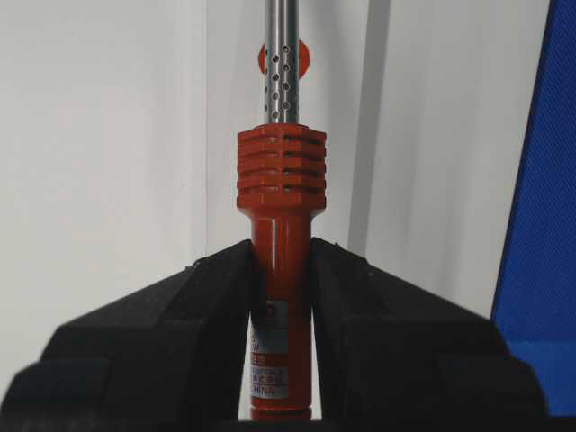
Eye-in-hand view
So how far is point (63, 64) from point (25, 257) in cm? Approx. 8.0 centimeters.
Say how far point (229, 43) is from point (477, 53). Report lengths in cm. Approx. 10.3 centimeters.
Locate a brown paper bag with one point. I can't spot any brown paper bag.
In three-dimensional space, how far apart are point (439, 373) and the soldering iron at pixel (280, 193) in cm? Approx. 7.9 centimeters.
